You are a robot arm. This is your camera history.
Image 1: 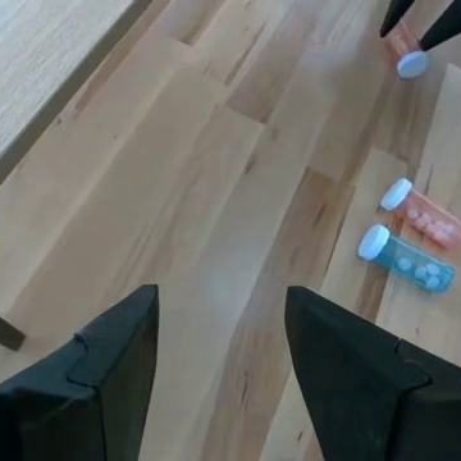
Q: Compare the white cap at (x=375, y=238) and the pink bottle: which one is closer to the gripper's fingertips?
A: white cap
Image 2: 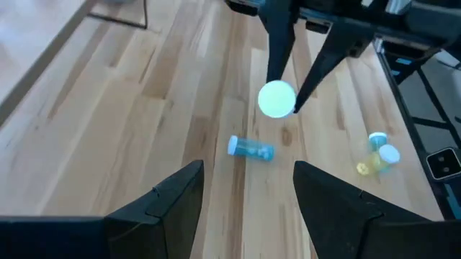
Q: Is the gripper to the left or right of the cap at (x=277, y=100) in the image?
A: left
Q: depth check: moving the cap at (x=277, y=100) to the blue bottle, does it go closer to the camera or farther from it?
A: farther
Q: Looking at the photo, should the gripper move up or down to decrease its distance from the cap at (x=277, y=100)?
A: up
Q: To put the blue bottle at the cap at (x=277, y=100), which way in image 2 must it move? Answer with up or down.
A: up
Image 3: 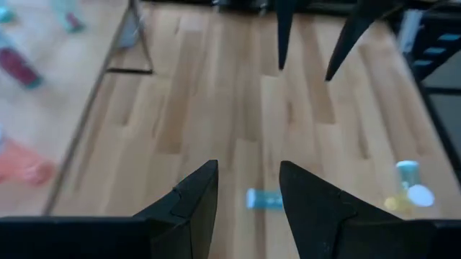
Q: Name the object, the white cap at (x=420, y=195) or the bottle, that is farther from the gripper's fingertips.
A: white cap
